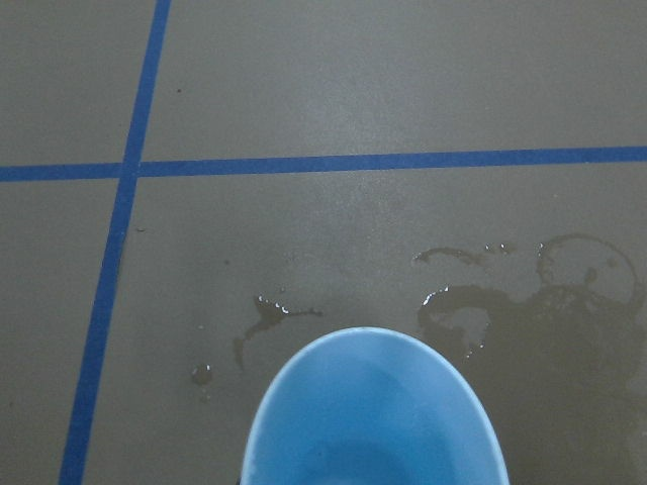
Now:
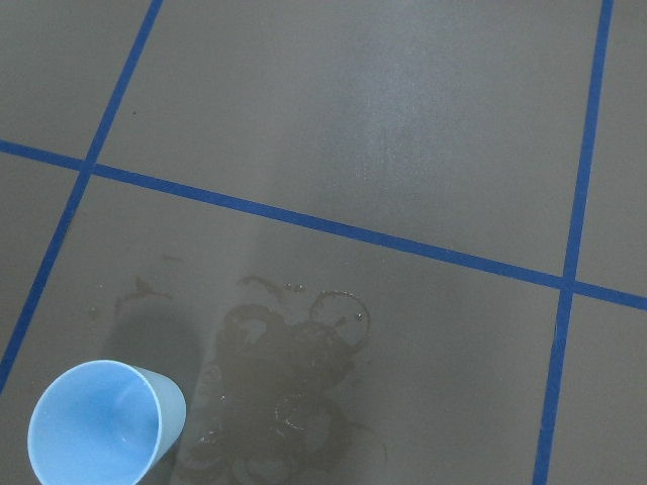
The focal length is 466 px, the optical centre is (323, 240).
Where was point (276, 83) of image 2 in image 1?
[355, 19]
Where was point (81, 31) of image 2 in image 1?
[77, 21]
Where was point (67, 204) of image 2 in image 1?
[111, 225]
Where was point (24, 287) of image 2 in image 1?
[68, 367]
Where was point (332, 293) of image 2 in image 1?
[556, 240]
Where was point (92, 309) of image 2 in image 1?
[196, 369]
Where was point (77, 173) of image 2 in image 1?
[116, 181]
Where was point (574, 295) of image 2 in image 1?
out of view
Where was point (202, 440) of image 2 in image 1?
out of view
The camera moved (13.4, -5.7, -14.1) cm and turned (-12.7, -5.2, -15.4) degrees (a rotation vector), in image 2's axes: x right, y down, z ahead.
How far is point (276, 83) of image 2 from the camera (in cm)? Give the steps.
Same point in image 1: (355, 19)
Lens distortion: small
Without the rotation = (355, 19) rotated by (12.7, 5.2, 15.4) degrees = (488, -103)
Parallax in x = 488 - 276 = 212 px
Pixels from centre = 488 - 323 = 165 px
Depth = (focal length × move right - pixels from centre × move ahead) / parallax = (466 × 13.4 - 165 × (-14.1)) / 212 = (6244.4 - (-2326.5)) / 212 = 8570.9 / 212 = 40.4 cm
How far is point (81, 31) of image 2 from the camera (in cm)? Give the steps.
Same point in image 1: (77, 21)
Lens distortion: small
Without the rotation = (77, 21) rotated by (12.7, 5.2, 15.4) degrees = (183, -172)
Parallax in y = -172 - 31 = -203 px
Pixels from centre = -172 - 240 = -412 px
Depth = (focal length × move down - pixels from centre × move ahead) / parallax = (466 × (-5.7) - (-412) × (-14.1)) / (-203) = (-2656.2 - 5809.2) / (-203) = -8465.4 / (-203) = 41.7 cm
